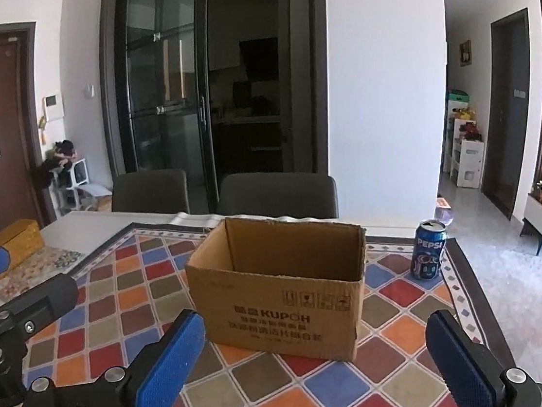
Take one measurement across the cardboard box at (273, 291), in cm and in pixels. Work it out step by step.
True size ≈ 20.0 cm
Opposite edges: (268, 351), (280, 222)
Size in pixels = √((280 − 268)² + (351 − 222)²) = 130 px
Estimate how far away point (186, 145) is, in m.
1.754
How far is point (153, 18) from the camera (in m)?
1.384
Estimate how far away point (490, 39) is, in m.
2.529
